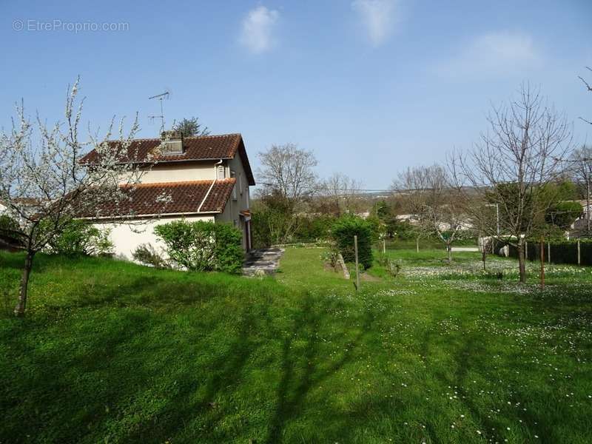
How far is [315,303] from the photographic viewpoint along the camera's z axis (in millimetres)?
9305

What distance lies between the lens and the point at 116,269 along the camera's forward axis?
1131 centimetres

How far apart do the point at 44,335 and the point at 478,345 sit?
259 inches

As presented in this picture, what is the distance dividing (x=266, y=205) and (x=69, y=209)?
101 ft

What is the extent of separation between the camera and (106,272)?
10352mm

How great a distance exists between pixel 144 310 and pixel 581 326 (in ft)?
26.4

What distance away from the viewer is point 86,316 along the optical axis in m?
6.40

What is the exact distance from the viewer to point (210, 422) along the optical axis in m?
3.87

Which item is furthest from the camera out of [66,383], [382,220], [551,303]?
[382,220]

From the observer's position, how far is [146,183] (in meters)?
19.4

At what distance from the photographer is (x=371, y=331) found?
714 cm

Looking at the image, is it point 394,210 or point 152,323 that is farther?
point 394,210

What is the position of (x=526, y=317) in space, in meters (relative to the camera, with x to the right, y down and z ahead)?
(4.82, 1.99, 7.96)

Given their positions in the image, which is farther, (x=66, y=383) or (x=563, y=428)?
(x=66, y=383)

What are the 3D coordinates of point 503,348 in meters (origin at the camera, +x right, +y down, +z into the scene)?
(3.25, 1.97, 5.96)

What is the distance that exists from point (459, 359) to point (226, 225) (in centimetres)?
984

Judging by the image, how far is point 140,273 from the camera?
1119 centimetres

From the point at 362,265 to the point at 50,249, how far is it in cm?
1394

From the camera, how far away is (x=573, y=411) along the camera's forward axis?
150 inches

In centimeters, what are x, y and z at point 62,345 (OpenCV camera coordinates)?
(-322, 171, 526)

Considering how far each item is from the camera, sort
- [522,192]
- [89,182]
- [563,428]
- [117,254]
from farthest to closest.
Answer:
[117,254] > [522,192] > [89,182] > [563,428]

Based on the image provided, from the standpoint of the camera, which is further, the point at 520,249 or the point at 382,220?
the point at 382,220

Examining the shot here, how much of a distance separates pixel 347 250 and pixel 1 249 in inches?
577
